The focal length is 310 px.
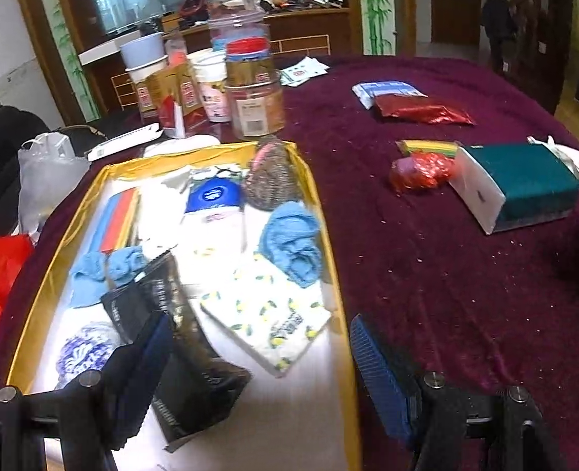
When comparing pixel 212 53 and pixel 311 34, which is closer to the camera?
pixel 212 53

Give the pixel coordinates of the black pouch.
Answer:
(180, 340)

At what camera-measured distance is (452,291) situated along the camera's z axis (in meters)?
0.225

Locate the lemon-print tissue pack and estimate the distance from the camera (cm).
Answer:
[267,315], 18.9 cm

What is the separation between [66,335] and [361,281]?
0.251 m

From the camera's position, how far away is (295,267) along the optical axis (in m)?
0.235

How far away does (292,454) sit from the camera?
0.492 feet

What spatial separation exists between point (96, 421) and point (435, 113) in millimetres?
505

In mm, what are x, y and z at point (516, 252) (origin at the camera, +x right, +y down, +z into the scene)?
(220, 17, 242)

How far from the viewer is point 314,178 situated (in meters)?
0.343

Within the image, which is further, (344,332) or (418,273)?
(418,273)

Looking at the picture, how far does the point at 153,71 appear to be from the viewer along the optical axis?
402 mm

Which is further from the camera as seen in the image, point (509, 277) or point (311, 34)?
point (311, 34)

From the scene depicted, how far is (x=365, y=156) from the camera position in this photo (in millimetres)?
364

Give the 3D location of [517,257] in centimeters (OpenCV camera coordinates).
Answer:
(21.8, 2.1, 23.8)

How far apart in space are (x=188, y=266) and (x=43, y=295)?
13.0cm

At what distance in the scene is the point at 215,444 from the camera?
0.509ft

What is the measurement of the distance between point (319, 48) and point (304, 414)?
4.235 feet

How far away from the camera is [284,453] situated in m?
0.151
